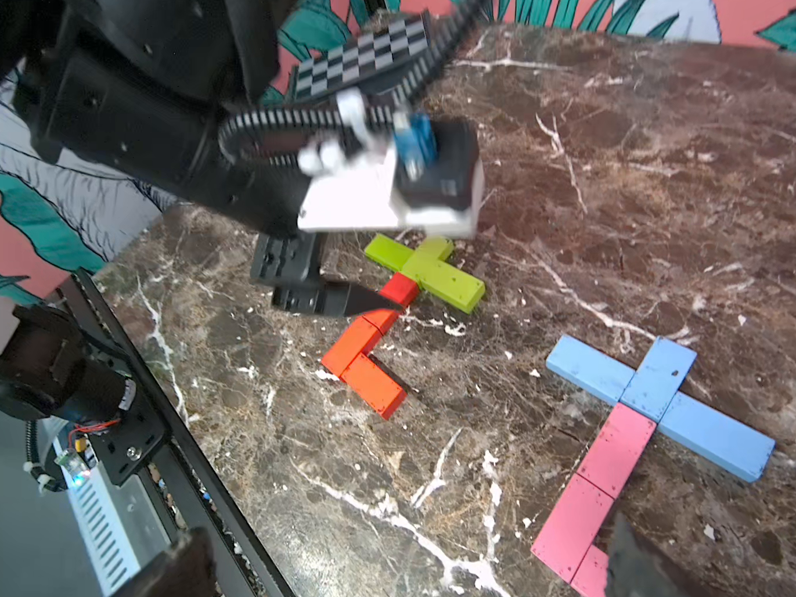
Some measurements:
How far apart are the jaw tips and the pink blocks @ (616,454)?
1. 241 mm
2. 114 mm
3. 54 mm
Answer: 1
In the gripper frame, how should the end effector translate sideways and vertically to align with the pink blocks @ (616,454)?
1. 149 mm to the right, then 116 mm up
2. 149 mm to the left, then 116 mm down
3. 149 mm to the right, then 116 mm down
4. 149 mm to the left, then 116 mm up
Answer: 3
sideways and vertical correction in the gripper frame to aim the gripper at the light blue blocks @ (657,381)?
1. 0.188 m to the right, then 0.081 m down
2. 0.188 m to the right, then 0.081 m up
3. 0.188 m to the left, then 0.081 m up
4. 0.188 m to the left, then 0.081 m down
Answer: 1
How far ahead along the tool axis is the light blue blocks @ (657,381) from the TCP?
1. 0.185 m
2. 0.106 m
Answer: 1
